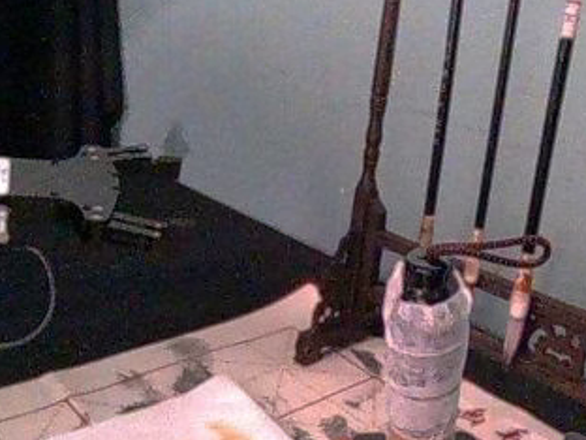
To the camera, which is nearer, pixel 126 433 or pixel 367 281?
pixel 126 433

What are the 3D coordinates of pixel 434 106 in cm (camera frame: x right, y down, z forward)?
(13.1, -10.4, 67.0)

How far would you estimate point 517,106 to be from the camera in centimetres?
60.0

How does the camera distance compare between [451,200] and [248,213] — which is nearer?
[451,200]

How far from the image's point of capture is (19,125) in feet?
3.670

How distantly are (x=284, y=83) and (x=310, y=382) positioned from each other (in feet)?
1.291

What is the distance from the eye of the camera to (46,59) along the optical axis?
1.093 metres

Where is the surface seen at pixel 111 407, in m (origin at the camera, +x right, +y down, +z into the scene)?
(-0.121, 0.127, 0.518)

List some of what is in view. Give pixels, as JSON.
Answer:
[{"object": "brush", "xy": [419, 388]}]

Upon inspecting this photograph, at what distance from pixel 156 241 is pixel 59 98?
63.2 cm

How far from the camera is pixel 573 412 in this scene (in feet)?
1.722

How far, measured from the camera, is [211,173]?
0.983 metres

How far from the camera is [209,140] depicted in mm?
974

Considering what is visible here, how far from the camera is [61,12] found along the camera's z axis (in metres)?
1.066

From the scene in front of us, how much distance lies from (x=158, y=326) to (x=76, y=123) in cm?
57.3

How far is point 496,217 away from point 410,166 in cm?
10.8

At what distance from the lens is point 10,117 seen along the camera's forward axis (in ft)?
3.639

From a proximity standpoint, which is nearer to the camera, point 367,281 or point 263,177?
point 367,281
